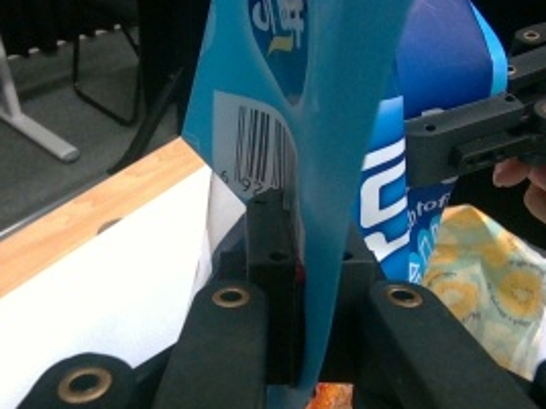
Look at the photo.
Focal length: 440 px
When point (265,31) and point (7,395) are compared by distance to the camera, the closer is point (265,31).
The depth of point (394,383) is 6.3 centimeters.
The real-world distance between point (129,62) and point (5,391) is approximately 207.4 centimeters.
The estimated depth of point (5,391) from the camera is 31.6 centimeters.
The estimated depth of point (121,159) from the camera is 152.2 centimeters.
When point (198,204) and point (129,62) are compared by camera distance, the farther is point (129,62).
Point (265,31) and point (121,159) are 152.4 centimeters apart.
